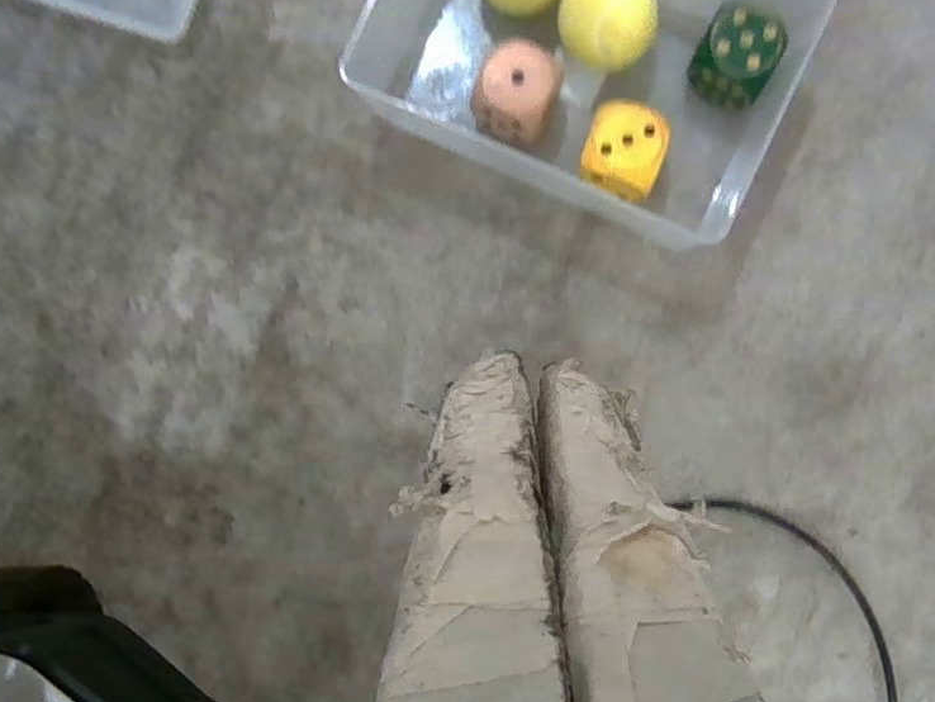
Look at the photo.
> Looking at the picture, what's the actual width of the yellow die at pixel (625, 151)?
Maybe 5.0 cm.
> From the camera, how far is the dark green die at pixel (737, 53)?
It's about 51.9 cm away.
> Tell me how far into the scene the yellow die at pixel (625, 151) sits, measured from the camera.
It's 52.2 cm away.
